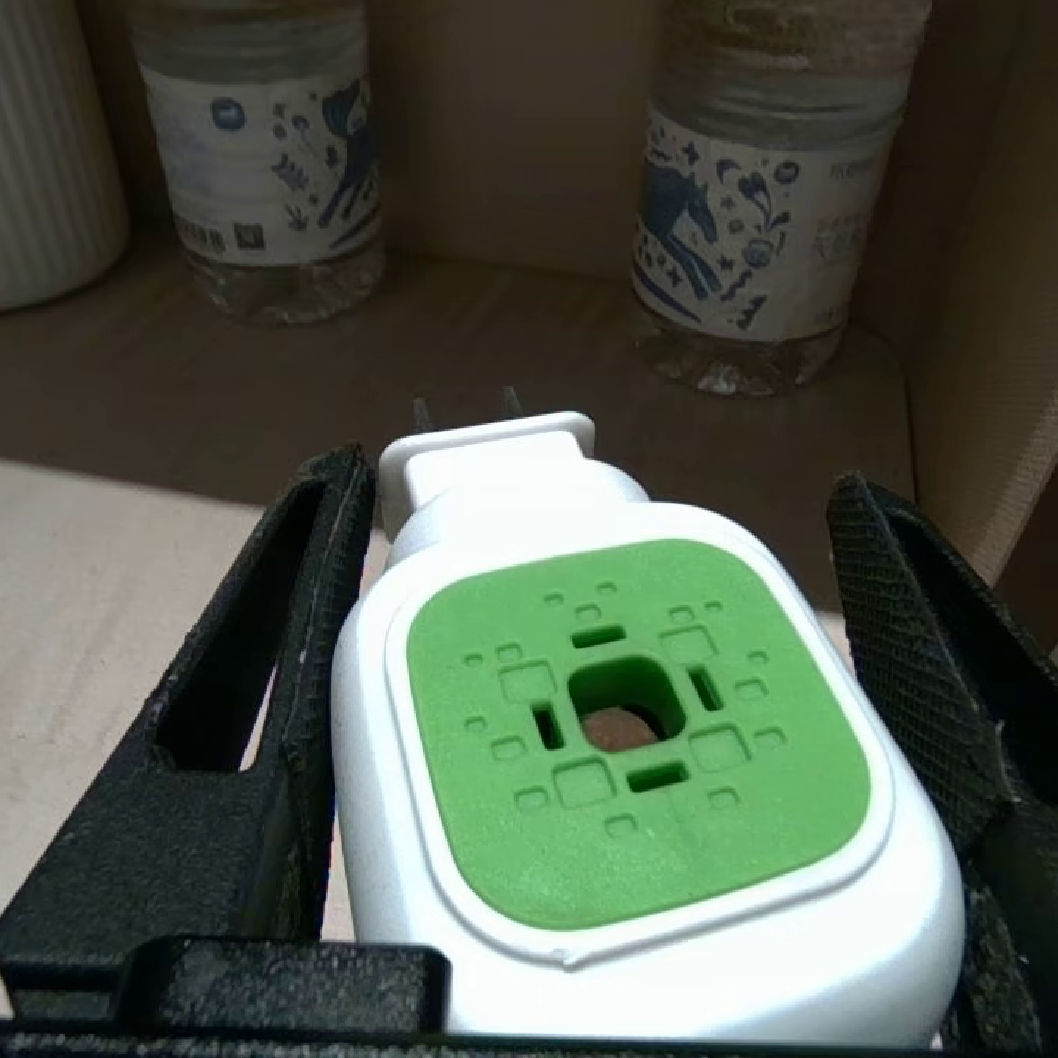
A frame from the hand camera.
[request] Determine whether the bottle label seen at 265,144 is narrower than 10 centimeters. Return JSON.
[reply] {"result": true}
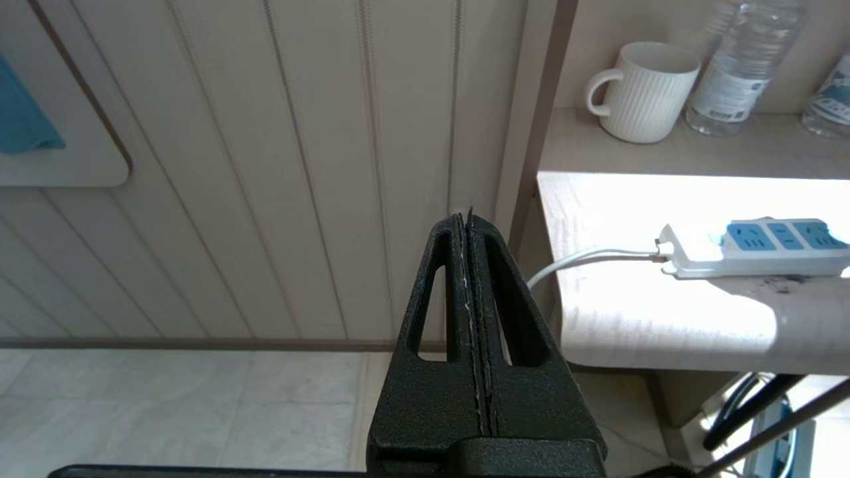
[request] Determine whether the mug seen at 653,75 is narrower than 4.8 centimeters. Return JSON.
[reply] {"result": false}
